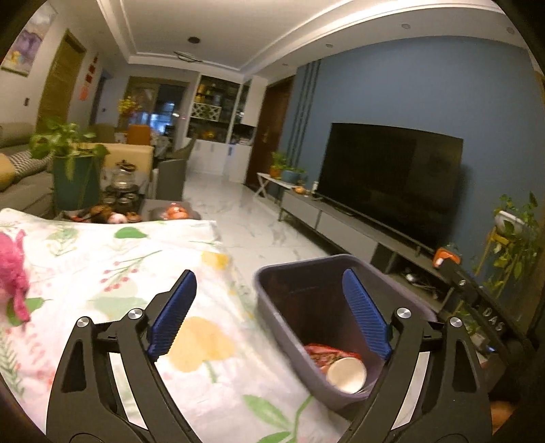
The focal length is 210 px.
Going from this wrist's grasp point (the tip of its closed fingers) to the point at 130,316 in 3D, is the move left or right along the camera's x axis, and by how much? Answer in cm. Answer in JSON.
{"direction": "left", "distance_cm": 5.5}

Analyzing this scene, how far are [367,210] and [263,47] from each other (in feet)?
10.294

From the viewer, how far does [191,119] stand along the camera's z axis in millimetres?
4083

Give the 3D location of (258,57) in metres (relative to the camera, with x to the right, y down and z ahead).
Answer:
(-0.217, -3.021, 3.053)

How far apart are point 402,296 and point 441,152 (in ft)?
4.571

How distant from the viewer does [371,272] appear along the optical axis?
33.3 cm

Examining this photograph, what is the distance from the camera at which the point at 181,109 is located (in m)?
3.897

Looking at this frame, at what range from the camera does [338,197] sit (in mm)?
1962

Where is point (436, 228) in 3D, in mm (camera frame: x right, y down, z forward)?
(1144, 69, 1100)

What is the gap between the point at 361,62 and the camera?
68.33 inches

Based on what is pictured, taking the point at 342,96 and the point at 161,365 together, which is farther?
the point at 342,96

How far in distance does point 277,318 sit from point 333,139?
83.83 inches

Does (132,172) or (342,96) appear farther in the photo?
(342,96)

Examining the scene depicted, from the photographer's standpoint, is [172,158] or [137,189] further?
[172,158]

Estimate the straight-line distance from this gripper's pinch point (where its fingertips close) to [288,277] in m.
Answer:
0.198

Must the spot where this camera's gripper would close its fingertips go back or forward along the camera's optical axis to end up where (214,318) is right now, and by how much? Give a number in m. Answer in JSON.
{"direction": "forward", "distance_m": 0.085}

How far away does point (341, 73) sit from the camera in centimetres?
203.4

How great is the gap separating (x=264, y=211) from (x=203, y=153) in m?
2.635

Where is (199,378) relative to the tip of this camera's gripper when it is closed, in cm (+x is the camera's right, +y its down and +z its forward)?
(-6.4, 10.9, 0.8)

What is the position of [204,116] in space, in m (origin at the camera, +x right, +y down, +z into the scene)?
(-1.492, -2.332, 4.162)

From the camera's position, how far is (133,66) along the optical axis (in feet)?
9.600

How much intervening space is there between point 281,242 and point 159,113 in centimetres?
405.4

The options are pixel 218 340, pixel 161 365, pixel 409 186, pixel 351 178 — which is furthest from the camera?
pixel 351 178

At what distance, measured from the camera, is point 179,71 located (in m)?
3.480

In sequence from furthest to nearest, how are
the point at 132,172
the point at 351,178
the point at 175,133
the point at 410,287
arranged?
the point at 175,133, the point at 351,178, the point at 410,287, the point at 132,172

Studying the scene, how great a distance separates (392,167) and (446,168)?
0.474 meters

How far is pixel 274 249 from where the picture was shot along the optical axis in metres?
1.730
